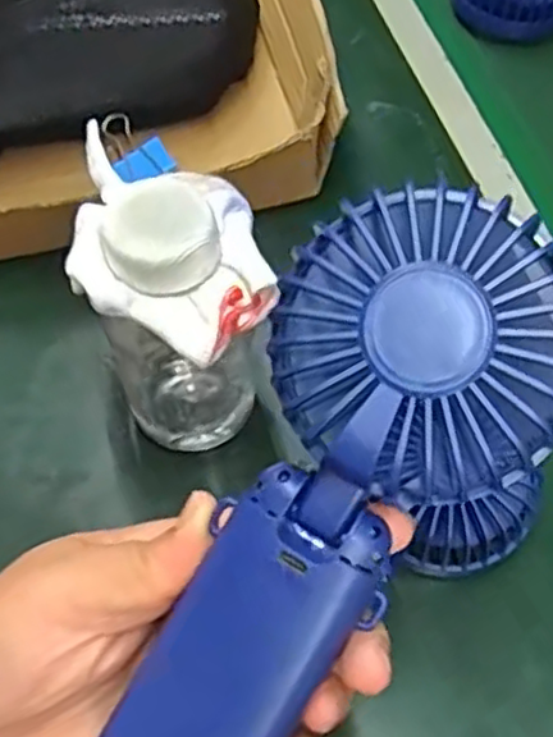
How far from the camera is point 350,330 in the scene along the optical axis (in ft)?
0.70

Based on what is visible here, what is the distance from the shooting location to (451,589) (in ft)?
1.24

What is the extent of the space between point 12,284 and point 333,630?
0.33 meters

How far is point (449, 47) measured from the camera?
32.76 inches

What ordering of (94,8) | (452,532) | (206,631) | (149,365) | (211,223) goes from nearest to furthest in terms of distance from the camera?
(206,631) < (211,223) < (452,532) < (149,365) < (94,8)

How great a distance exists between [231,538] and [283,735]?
0.05 metres

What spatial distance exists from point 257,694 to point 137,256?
0.527 feet

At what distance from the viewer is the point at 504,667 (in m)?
0.36

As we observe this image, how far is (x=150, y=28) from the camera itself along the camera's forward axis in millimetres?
512

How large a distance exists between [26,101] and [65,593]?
0.34 metres

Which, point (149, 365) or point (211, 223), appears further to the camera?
point (149, 365)

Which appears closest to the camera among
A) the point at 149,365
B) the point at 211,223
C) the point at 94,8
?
the point at 211,223

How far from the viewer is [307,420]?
8.51 inches

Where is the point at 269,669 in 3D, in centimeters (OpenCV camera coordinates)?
(-0.2, 7.8, 21.7)

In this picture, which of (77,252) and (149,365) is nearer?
(77,252)

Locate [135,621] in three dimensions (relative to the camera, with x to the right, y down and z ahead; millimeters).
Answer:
(-39, 70, 234)

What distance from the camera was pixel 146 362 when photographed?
43.9cm

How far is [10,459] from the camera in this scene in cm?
42.5

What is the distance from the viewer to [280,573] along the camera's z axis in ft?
0.71

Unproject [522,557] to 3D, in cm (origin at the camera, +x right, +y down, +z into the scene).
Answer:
(11.7, 8.9, 39.0)

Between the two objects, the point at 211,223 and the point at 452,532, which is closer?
the point at 211,223

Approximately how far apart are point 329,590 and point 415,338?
6.9 centimetres
